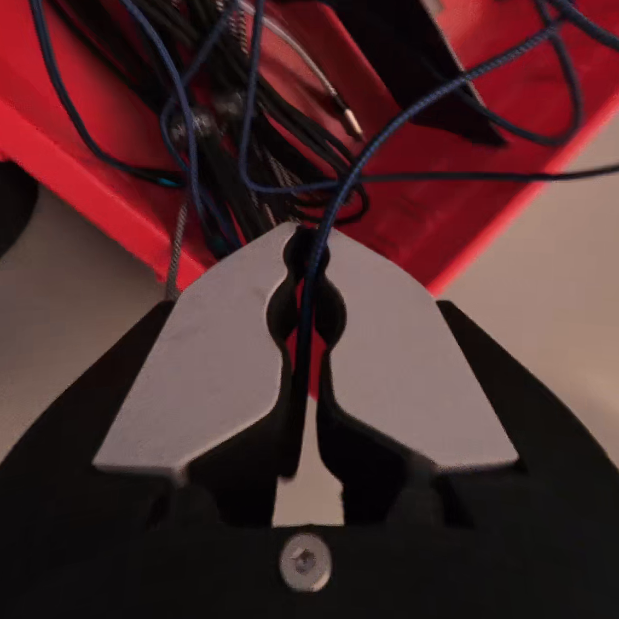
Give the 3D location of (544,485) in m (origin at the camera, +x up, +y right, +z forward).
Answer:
(-0.024, 0.033, 0.065)

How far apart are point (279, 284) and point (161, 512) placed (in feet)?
0.170

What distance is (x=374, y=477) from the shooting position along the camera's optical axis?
7.4 centimetres

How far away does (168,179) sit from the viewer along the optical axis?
0.206m

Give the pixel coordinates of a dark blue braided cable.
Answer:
(403,117)

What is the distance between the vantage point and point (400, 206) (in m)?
0.215

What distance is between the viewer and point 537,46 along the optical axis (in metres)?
0.212

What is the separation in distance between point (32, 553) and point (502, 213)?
17.6cm

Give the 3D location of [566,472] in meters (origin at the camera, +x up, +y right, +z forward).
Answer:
(-0.023, 0.037, 0.066)

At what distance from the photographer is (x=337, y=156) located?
7.87 inches

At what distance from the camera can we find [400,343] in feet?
0.283

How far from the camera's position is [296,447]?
0.130m

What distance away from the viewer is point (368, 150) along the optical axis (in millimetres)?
119
